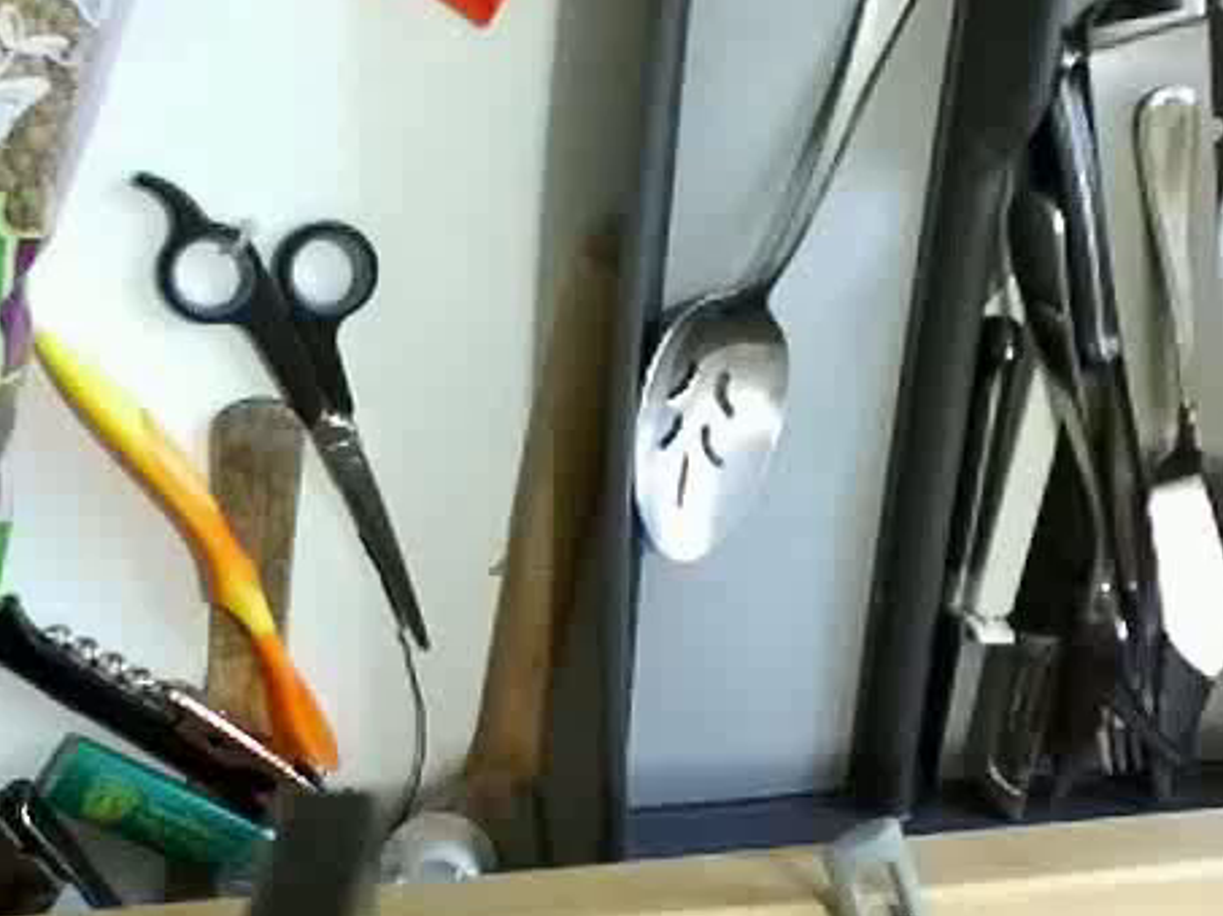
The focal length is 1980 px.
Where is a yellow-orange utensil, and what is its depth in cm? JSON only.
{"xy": [155, 460], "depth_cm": 56.9}
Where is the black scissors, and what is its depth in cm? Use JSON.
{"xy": [287, 317], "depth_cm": 57.0}
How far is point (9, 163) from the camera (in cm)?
49.5
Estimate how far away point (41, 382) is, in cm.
56.6
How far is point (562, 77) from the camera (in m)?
0.559
